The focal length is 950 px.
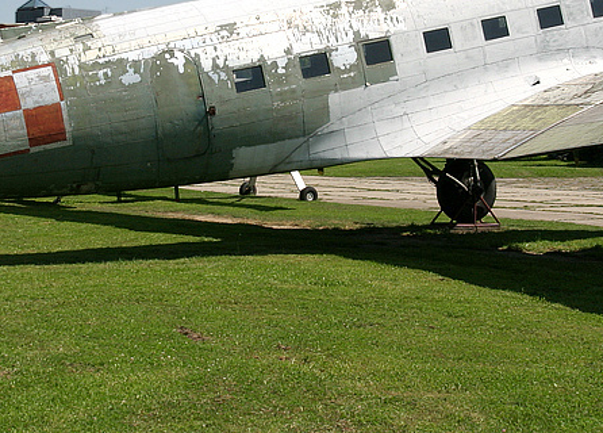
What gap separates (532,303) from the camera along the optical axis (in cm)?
1281

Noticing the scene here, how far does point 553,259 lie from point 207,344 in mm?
8896

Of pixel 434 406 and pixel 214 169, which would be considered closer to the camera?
pixel 434 406

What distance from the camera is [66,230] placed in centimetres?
2142

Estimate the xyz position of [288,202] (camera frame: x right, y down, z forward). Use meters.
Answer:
(-0.42, -0.47, 30.29)

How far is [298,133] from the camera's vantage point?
17.2m

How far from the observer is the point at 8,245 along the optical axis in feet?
61.3

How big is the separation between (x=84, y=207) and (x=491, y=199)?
1182 centimetres

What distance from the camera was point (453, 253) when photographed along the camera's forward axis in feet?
58.6

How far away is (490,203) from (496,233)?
1.64 m

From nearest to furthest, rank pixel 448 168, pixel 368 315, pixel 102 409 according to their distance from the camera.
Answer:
1. pixel 102 409
2. pixel 368 315
3. pixel 448 168

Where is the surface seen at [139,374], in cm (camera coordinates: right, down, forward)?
(-151, 145, 893)

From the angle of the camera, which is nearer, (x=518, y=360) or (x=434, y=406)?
(x=434, y=406)

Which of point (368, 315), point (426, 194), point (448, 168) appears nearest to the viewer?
point (368, 315)

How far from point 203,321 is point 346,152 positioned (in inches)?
279

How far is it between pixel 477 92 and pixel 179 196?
1572 centimetres

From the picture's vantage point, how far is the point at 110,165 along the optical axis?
15.8 meters

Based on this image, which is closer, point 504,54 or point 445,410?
point 445,410

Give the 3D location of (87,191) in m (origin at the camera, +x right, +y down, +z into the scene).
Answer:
(-3.65, -0.43, 16.05)

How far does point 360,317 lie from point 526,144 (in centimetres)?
553

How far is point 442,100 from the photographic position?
17958 millimetres

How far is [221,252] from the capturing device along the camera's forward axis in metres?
17.5

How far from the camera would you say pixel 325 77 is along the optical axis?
17095mm
